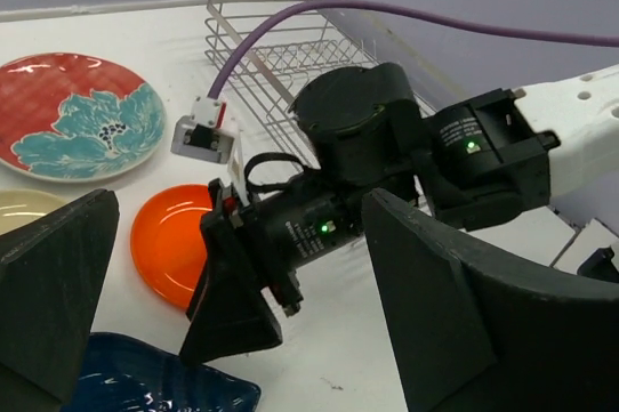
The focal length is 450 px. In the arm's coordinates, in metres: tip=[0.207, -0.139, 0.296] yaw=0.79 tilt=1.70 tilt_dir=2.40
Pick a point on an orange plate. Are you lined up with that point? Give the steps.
Orange plate: pixel (168, 249)
Where the gripper would land if lowered straight down: below the image
Gap right in the image ≈ 0.002 m
Gap up in the image ≈ 0.163 m
Image right, in the arm's axes = (cos(yaw), sin(yaw)) = (cos(0.79), sin(0.79)) = (0.704, 0.710)
Image up, in the arm's axes = (-sin(yaw), cos(yaw)) = (-0.710, 0.704)
Move = gap right * image right + gap up * image up = 0.002 * (0.704, 0.710) + 0.163 * (-0.710, 0.704) = (-0.114, 0.116) m
New position = tip + move = (0.207, -0.139) + (-0.114, 0.116) = (0.093, -0.023) m
Distance to move = sqrt((-0.114)^2 + 0.116^2) = 0.163 m
Lined up (within 0.02 m)? 0.163 >= 0.02, so no
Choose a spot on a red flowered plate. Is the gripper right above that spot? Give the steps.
Red flowered plate: pixel (62, 115)
Where the gripper would land if lowered straight down: below the image
Gap right in the image ≈ -0.148 m
Gap up in the image ≈ 0.313 m
Image right, in the arm's axes = (cos(yaw), sin(yaw)) = (cos(0.79), sin(0.79)) = (0.704, 0.710)
Image up, in the arm's axes = (-sin(yaw), cos(yaw)) = (-0.710, 0.704)
Move = gap right * image right + gap up * image up = -0.148 * (0.704, 0.710) + 0.313 * (-0.710, 0.704) = (-0.326, 0.115) m
New position = tip + move = (0.207, -0.139) + (-0.326, 0.115) = (-0.119, -0.024) m
Distance to move = sqrt((-0.326)^2 + 0.115^2) = 0.346 m
Lined up (within 0.02 m)? 0.346 >= 0.02, so no
